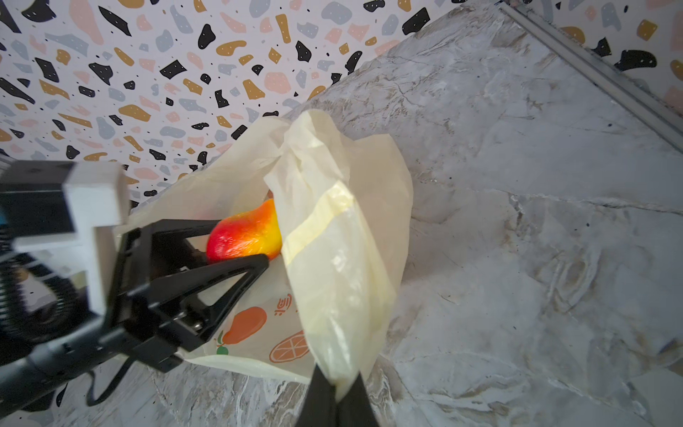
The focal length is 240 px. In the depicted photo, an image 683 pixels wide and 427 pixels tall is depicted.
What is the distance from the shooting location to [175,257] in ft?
0.67

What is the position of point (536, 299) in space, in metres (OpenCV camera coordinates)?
(0.202, 0.082, 0.240)

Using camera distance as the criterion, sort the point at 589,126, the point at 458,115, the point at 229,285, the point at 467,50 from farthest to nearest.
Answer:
1. the point at 467,50
2. the point at 458,115
3. the point at 589,126
4. the point at 229,285

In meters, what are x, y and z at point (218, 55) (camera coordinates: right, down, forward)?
(-0.256, -0.317, 0.518)

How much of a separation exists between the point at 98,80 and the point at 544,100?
0.83 meters

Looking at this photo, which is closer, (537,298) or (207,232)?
(207,232)

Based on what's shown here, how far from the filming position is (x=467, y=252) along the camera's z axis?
0.29 meters

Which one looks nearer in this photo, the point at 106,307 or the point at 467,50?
the point at 106,307

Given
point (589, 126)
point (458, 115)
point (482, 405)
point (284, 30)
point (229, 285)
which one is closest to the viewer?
point (229, 285)

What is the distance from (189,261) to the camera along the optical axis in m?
0.21

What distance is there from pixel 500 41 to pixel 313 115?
45.3cm

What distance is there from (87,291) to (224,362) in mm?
109

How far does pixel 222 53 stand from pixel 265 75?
0.10 m

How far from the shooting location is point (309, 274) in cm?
8.4

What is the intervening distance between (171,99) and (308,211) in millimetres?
663

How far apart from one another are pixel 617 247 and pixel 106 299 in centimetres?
43.0

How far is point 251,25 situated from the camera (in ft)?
1.59

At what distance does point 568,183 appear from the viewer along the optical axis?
0.27 metres

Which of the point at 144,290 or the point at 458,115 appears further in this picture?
the point at 458,115

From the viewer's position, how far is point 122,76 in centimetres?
51.8

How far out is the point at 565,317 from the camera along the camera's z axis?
225 mm

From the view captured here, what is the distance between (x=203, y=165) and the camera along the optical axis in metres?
0.69

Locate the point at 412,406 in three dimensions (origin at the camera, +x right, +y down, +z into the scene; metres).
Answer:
(0.080, 0.189, 0.249)
